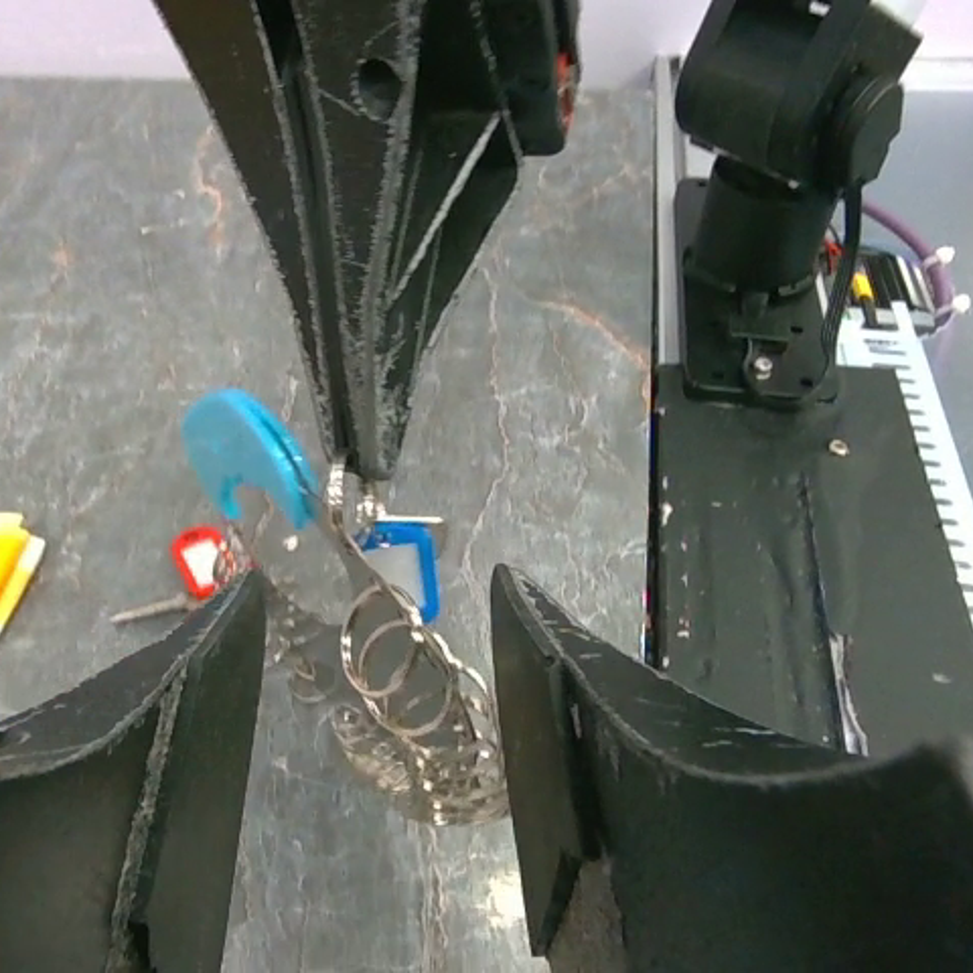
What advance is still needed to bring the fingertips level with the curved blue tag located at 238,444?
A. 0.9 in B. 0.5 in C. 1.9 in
C
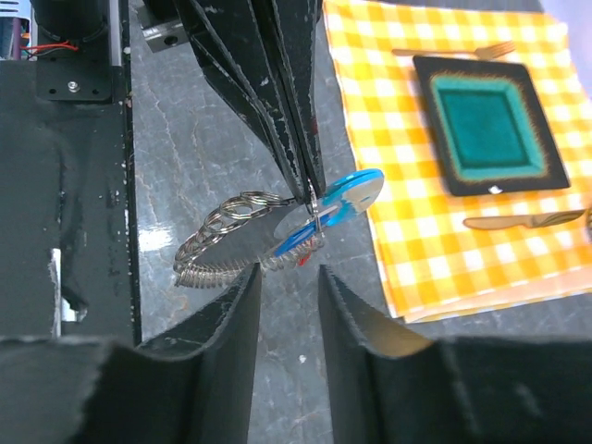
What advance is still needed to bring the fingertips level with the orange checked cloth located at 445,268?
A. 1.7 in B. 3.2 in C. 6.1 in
C
